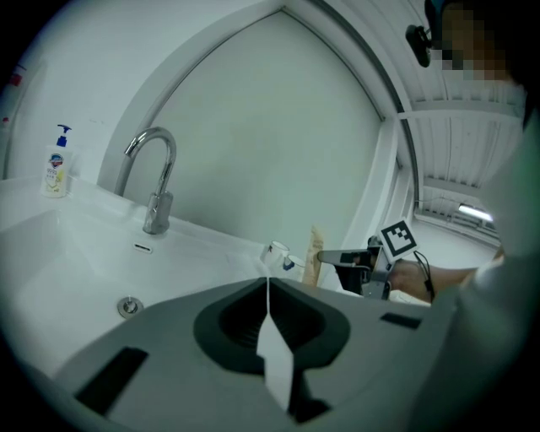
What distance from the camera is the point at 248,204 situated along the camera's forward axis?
0.610 m

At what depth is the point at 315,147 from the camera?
69.6 cm

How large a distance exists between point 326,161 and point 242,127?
0.567 metres

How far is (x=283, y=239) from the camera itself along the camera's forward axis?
76.3 centimetres

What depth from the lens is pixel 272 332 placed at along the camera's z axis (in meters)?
0.215

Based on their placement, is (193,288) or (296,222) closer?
(193,288)

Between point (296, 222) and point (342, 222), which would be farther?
point (342, 222)

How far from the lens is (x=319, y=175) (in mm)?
761

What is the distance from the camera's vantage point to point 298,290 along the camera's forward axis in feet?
0.268

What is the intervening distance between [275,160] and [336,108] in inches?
26.69

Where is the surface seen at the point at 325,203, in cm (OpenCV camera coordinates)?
(39.5, -8.6, 84.8)

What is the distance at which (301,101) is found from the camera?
578 mm

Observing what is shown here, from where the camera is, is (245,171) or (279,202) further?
(279,202)

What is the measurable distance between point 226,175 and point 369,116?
1511 mm

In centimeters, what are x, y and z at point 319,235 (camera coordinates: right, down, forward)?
(12.1, 4.7, 29.1)

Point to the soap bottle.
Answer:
(56, 164)

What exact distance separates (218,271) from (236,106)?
67.1cm

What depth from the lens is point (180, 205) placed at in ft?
1.558
